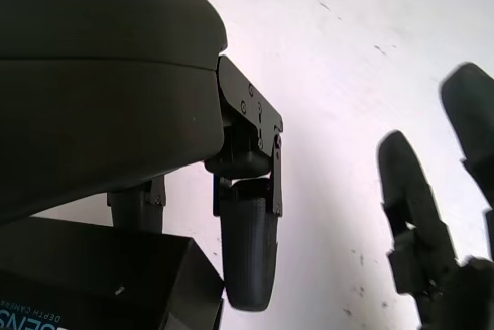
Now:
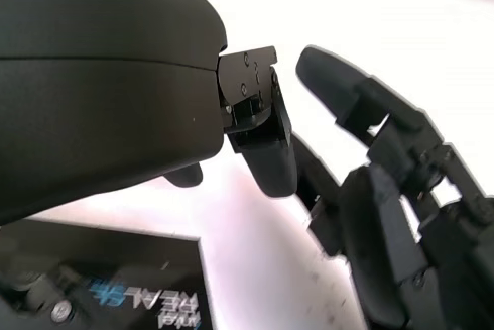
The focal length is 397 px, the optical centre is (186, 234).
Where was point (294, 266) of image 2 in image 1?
[330, 297]
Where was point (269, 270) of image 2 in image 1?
[303, 296]
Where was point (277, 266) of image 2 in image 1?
[312, 294]
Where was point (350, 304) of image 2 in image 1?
out of view
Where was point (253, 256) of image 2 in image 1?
[290, 278]
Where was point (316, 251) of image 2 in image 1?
[356, 285]
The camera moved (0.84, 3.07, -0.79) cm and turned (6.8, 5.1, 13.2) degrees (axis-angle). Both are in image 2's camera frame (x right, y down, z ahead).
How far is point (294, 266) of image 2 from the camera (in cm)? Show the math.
Match in image 1: (330, 297)
Lens distortion: small
Without the rotation = (330, 297) rotated by (-6.8, -5.1, -13.2) degrees = (310, 313)
Parallax in y = 313 - 266 = 47 px
Pixels from centre = 313 - 234 = 79 px
Depth = (focal length · move down - pixels from centre · move ahead) / parallax = (397 · 3.07 - 79 · (-0.79)) / 47 = (1218.79 - (-62.41)) / 47 = 1281.2 / 47 = 27.3 cm
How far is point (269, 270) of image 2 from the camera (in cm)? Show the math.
Match in image 1: (303, 296)
Lens distortion: small
Without the rotation = (303, 296) rotated by (-6.8, -5.1, -13.2) degrees = (284, 318)
Parallax in y = 318 - 270 = 48 px
Pixels from centre = 318 - 234 = 84 px
Depth = (focal length · move down - pixels from centre · move ahead) / parallax = (397 · 3.07 - 84 · (-0.79)) / 48 = (1218.79 - (-66.36)) / 48 = 1285.15 / 48 = 26.8 cm
